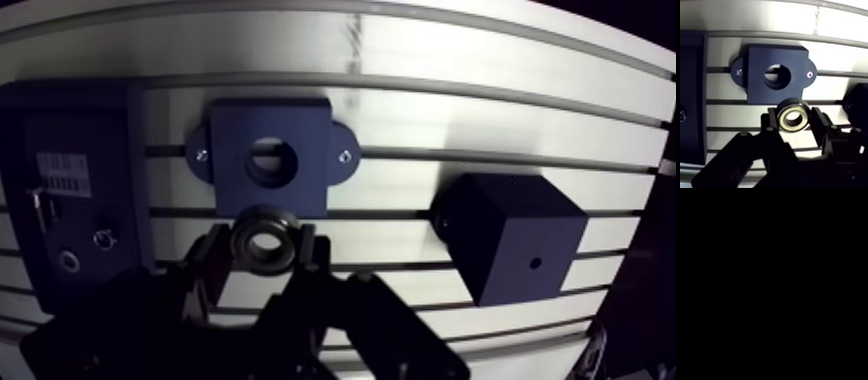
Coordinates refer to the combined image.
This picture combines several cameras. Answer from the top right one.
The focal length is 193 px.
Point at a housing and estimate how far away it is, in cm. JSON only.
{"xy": [759, 60], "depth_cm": 23.0}
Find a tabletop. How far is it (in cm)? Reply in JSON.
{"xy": [848, 54], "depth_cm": 26.0}
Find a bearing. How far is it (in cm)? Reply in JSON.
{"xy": [793, 117], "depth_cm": 18.3}
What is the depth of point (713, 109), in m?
0.28
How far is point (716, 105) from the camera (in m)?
0.28
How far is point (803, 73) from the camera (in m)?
0.24
